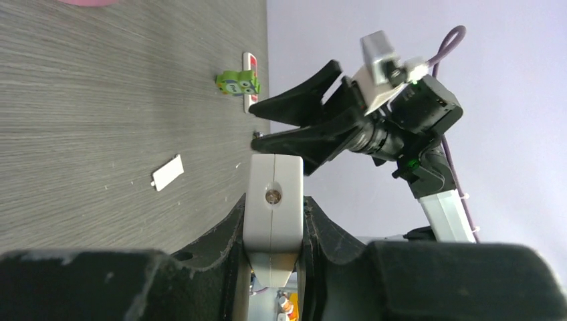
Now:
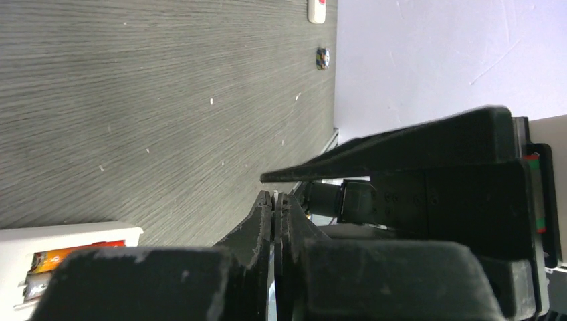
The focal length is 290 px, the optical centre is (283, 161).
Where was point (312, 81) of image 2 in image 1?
[249, 155]
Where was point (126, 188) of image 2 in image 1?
[116, 204]
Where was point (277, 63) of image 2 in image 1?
[220, 139]
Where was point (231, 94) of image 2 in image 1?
[186, 156]
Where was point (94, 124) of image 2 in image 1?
[105, 161]
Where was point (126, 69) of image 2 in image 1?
[125, 132]
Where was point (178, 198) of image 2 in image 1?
[147, 221]
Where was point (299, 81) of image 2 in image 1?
[238, 154]
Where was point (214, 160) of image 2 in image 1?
[173, 200]
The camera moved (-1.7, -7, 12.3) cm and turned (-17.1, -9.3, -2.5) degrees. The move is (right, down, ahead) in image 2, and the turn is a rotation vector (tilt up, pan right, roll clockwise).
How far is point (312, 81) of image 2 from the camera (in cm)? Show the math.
In image 1: (249, 155)
Lens distortion: small
With the camera's turn undone = (249, 155) rotated by (17.1, 9.3, 2.5) degrees = (298, 65)
Parallax in y = 65 - 81 = -16 px
Pixels from centre = 65 - 161 = -96 px
Depth = (focal length × move down - pixels from centre × move ahead) / parallax = (290 × (-7) - (-96) × 12.3) / (-16) = (-2030 - (-1180.8)) / (-16) = -849.2 / (-16) = 53.1 cm
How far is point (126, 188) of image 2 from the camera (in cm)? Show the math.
In image 1: (116, 204)
Lens distortion: small
With the camera's turn undone = (116, 204) rotated by (17.1, 9.3, 2.5) degrees = (174, 111)
Parallax in y = 111 - 188 = -77 px
Pixels from centre = 111 - 161 = -50 px
Depth = (focal length × move down - pixels from centre × move ahead) / parallax = (290 × (-7) - (-50) × 12.3) / (-77) = (-2030 - (-615)) / (-77) = -1415 / (-77) = 18.4 cm
